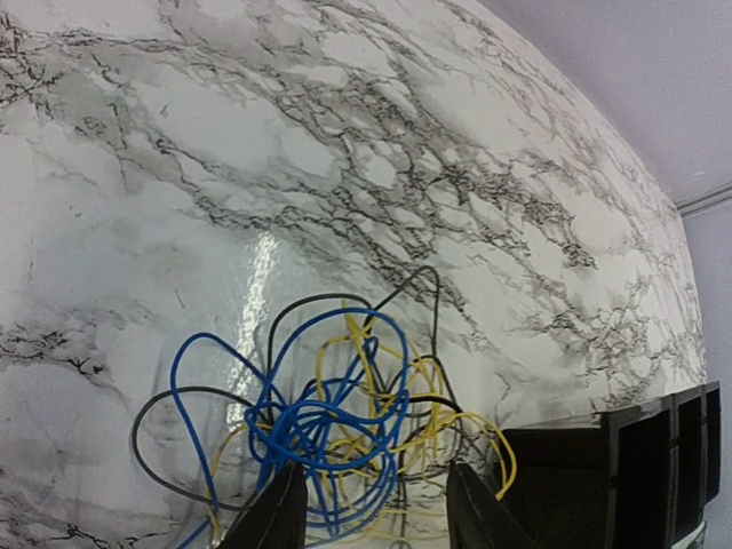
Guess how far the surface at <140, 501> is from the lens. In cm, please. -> Seen from the camera, the surface at <140, 501> lies at a depth of 11.3cm.
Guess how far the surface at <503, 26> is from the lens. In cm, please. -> Seen from the camera, the surface at <503, 26> lies at a depth of 39.5cm.
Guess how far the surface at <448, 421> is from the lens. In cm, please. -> Seen from the camera, the surface at <448, 421> lies at a depth of 19.5cm.
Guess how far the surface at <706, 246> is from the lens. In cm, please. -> Seen from the camera, the surface at <706, 246> lies at a depth of 66.6cm.
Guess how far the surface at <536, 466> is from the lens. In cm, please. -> Seen from the camera, the surface at <536, 466> lies at a depth of 18.3cm.
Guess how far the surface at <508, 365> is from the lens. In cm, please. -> Seen from the camera, the surface at <508, 365> lies at a depth of 23.2cm.
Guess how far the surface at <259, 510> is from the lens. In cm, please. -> The camera sees the surface at <259, 510> at a depth of 6.8cm.
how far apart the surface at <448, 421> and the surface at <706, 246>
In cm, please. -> The Euclidean distance from the surface at <448, 421> to the surface at <706, 246> measures 88.6cm.
